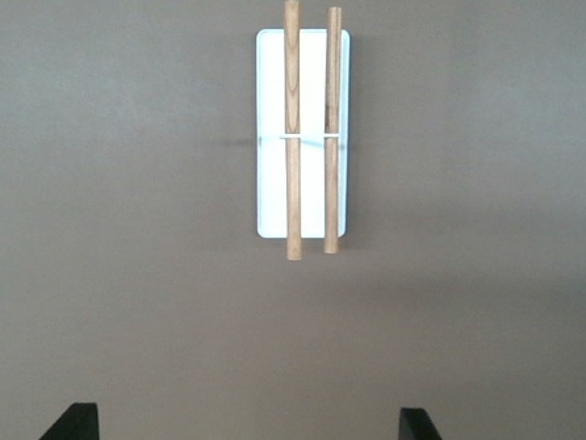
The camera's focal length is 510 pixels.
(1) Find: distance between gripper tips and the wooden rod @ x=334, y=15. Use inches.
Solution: 17.0
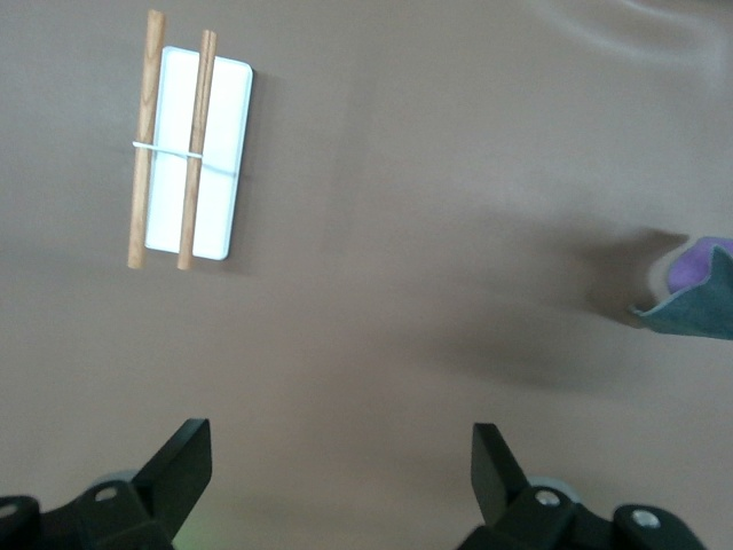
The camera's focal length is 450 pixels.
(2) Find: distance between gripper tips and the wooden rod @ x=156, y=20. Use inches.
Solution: 16.7
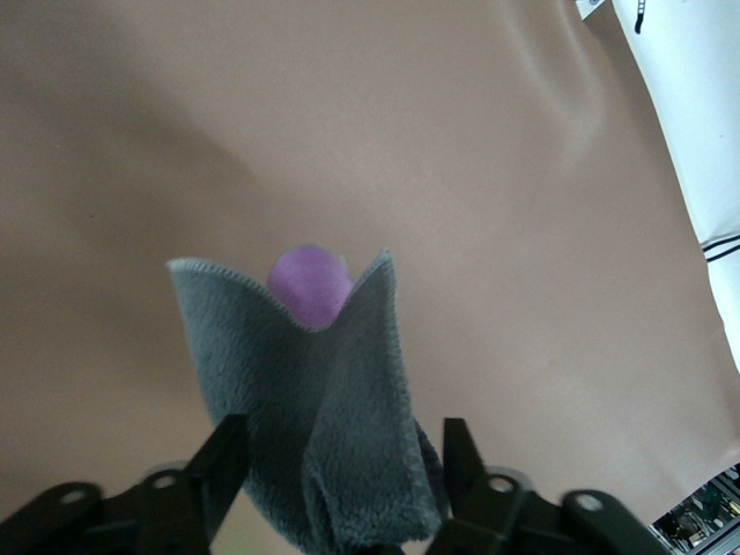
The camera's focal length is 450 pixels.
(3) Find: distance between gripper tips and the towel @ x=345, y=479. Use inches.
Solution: 0.4
